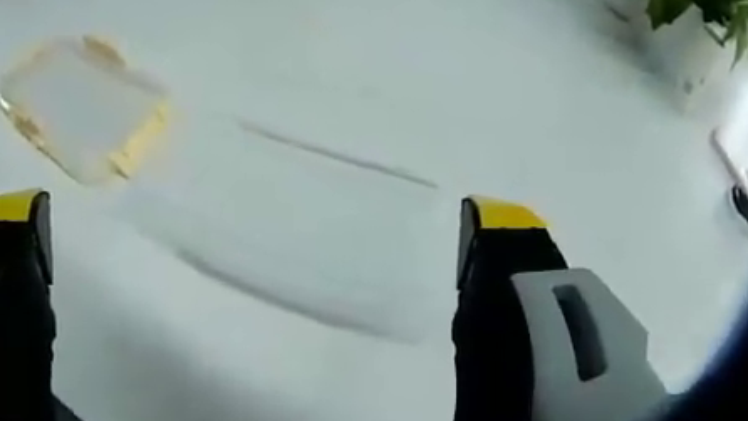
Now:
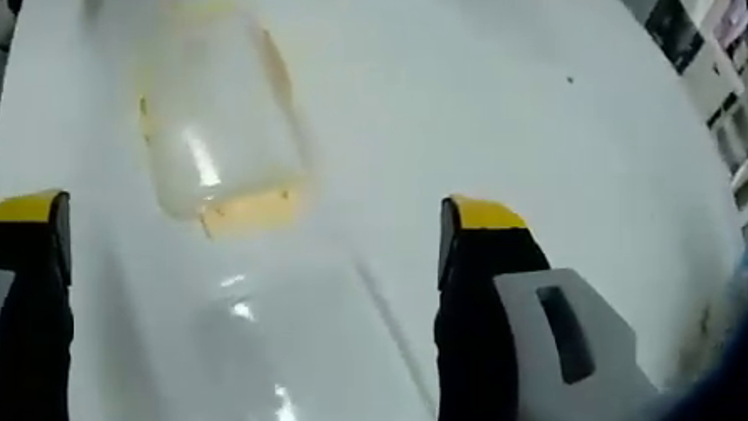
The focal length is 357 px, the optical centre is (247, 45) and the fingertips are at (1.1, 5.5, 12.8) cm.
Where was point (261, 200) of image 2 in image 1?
[146, 129]
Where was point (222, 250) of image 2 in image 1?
[142, 182]
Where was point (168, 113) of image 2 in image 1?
[46, 126]
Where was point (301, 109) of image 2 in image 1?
[141, 71]
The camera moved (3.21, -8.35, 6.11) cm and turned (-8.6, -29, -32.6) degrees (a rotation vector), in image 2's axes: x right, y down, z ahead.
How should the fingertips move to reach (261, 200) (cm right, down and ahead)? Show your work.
Same point in image 1: (146, 129)
Lens distortion: small
Corrected for the turn = (146, 129) rotated by (8.6, 29, 32.6) degrees = (308, 59)
Disparity in y = 59 − 200 = -141 px
Pixels from centre = 59 − 45 = 14 px
Depth = (focal length × move down − pixels from centre × move ahead) / disparity = (357 × (-8.35) − 14 × 6.11) / (-141) = (-2980.95 − 85.54) / (-141) = -3066.49 / (-141) = 21.7 cm
Right of the camera ≈ 0.9 cm
Down from the camera ≈ 10.1 cm
From the fingertips = (right, down, depth) − fingertips = (0.9, 10.1, 21.7) − (1.1, 5.5, 12.8) = (-0.2, 4.6, 8.9) cm
Between the fingers? no
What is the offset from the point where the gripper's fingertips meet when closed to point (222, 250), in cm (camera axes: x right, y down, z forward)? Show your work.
Same point in image 1: (142, 182)
Lens distortion: too large to triangulate
Estimated depth ≈ 18.5 cm
Right of the camera ≈ -1.5 cm
Down from the camera ≈ 12.1 cm
From the fingertips = (right, down, depth) − fingertips = (-1.5, 12.1, 18.5) − (1.1, 5.5, 12.8) = (-2.6, 6.6, 5.7) cm
Between the fingers? no
